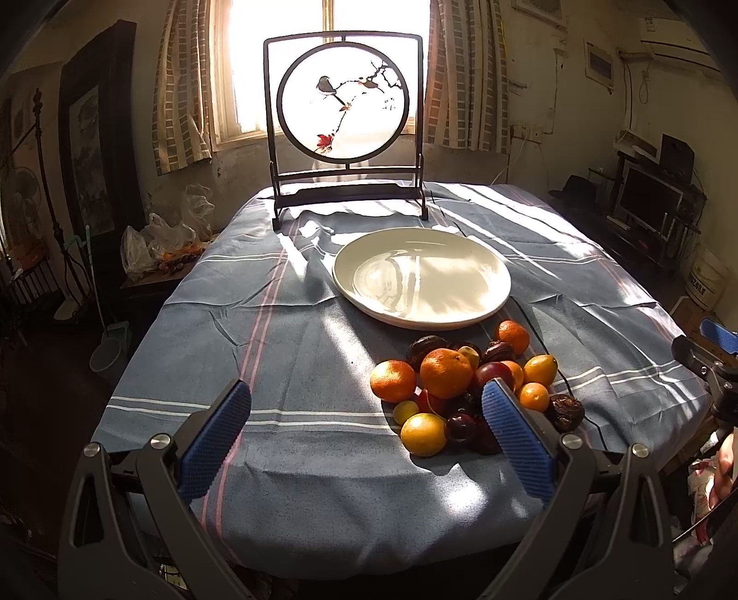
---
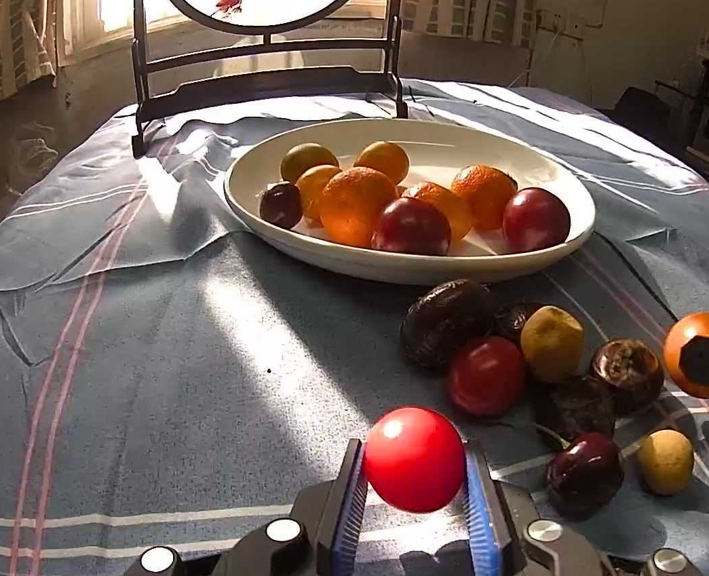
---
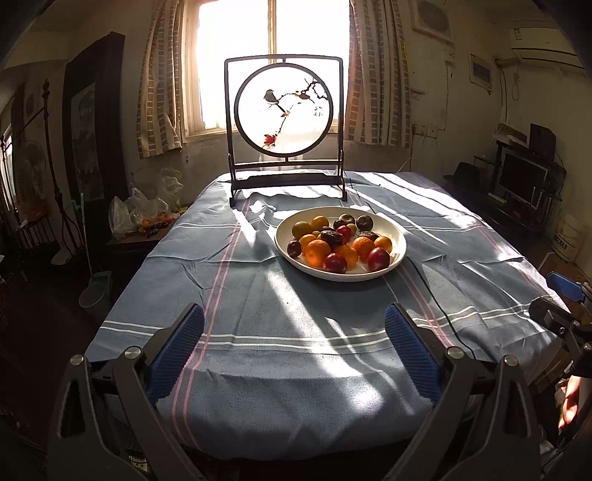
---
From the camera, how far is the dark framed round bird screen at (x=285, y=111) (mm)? 597 millimeters
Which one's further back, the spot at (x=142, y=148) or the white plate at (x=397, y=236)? the spot at (x=142, y=148)
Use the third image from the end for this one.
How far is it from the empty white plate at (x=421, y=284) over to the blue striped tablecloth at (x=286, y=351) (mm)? 213 millimeters
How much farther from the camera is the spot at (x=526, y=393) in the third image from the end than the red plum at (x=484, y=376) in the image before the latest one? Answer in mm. 80 millimeters
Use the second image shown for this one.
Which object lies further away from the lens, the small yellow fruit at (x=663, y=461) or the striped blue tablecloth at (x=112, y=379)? the striped blue tablecloth
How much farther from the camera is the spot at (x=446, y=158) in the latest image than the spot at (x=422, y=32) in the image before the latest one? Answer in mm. 290 millimeters
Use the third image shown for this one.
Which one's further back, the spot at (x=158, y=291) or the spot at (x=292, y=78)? the spot at (x=292, y=78)
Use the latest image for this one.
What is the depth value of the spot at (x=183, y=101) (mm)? 1083 millimeters
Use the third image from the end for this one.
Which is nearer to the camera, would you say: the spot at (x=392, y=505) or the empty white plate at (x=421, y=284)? the spot at (x=392, y=505)
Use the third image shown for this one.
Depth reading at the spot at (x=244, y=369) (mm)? 228 millimeters
